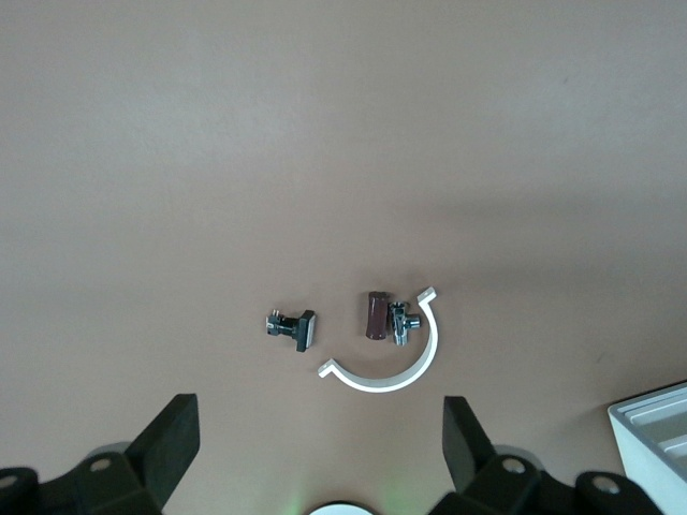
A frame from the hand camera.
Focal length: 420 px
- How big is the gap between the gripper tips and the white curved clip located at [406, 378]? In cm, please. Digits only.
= 44.0
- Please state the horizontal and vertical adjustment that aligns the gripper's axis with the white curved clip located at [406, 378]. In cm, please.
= right by 9.3, then down by 13.7
